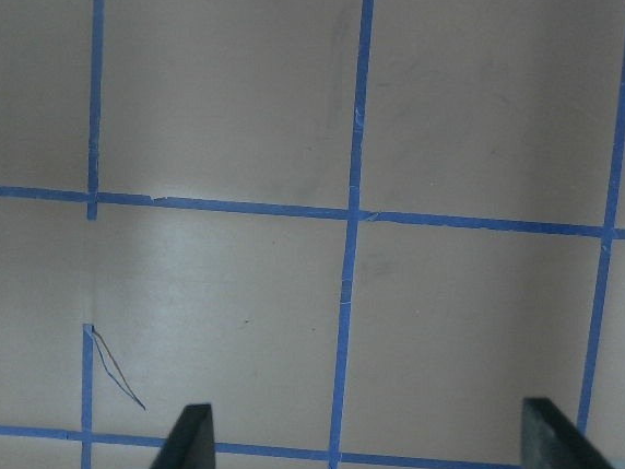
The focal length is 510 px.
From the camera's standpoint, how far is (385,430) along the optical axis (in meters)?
0.50

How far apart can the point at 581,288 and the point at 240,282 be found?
1.060 feet

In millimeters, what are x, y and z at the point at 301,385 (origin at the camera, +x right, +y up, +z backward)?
(-11, -147, -498)

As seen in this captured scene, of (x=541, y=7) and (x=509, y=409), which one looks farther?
(x=509, y=409)

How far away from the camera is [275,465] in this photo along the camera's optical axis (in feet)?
1.67

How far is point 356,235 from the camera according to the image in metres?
0.48

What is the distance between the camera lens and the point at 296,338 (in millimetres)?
493

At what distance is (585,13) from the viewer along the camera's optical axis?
0.44m

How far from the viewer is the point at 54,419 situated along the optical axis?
51.4 centimetres

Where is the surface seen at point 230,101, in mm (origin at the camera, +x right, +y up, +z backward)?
(-76, 123, -468)

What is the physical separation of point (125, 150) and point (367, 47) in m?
0.24

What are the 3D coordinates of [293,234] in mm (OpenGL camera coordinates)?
(-18, 0, -481)

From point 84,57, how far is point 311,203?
247 millimetres

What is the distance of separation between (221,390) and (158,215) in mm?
180

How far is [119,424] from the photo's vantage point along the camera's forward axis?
0.51 m

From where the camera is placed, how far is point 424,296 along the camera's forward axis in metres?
0.48

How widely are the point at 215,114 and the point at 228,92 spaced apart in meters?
0.02

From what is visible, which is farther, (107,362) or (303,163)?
(107,362)

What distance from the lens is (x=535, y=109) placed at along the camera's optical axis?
45.6 cm

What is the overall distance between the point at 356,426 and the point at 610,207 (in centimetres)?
31.9

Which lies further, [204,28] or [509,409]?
[509,409]
